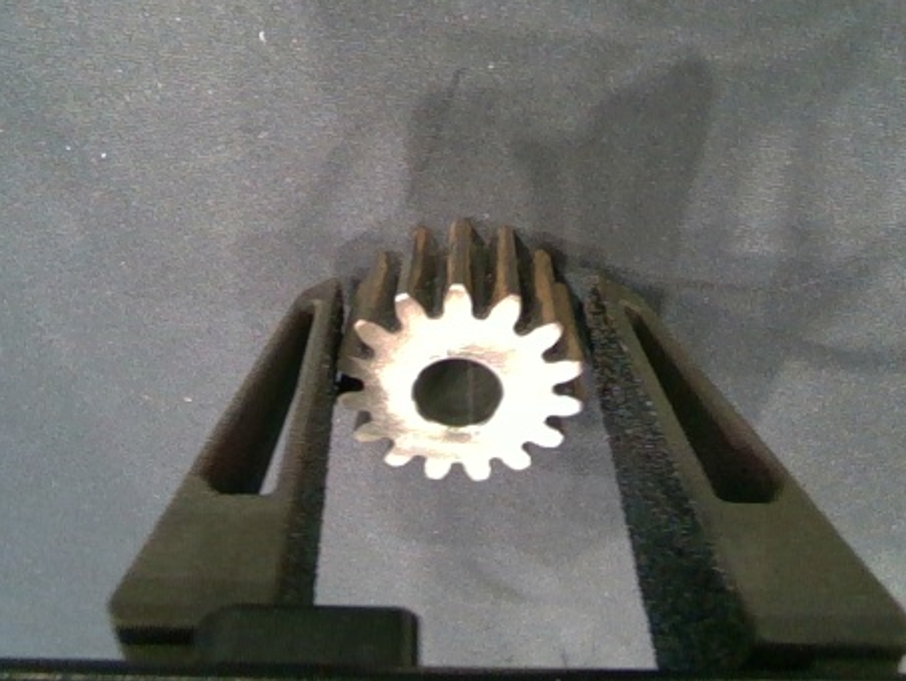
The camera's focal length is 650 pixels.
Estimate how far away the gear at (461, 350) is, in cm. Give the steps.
Physical size ≈ 4.5 cm
Edges: (461, 222), (461, 464)
Size in pixels = 464 − 222 = 242 px
Distance from the camera = focal length × physical size / size in pixels = 650 × 4.5 / 242 = 12.1 cm
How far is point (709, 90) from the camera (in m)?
0.100
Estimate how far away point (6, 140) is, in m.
0.115
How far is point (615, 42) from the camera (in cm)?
9.8
